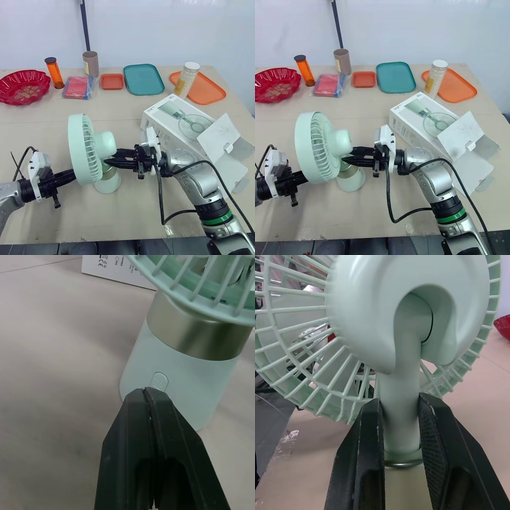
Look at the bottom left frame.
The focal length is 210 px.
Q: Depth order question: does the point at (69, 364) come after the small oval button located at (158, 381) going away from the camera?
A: Yes
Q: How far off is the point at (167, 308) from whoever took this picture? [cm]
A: 11.4 cm
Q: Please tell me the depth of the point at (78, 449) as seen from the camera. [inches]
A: 4.7 in
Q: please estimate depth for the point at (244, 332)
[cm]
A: 11.6 cm
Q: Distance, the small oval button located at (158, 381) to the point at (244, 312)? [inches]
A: 2.6 in
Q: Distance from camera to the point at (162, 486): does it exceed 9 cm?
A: No
